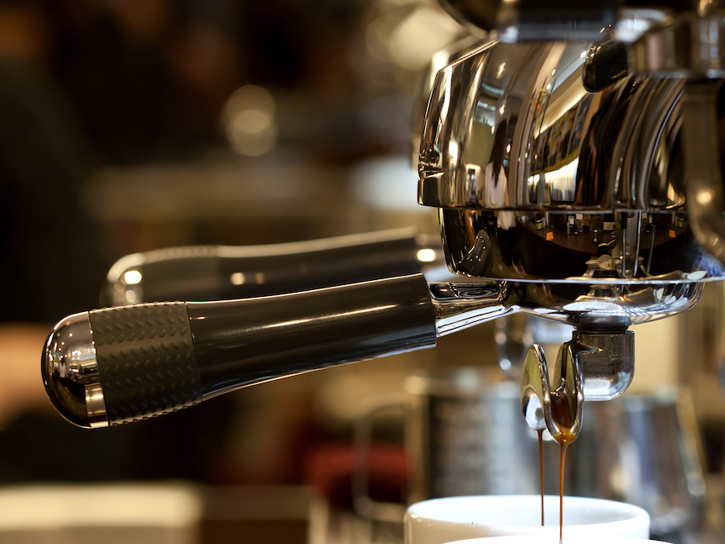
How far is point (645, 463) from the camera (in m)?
0.991
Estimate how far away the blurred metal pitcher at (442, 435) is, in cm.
100.1
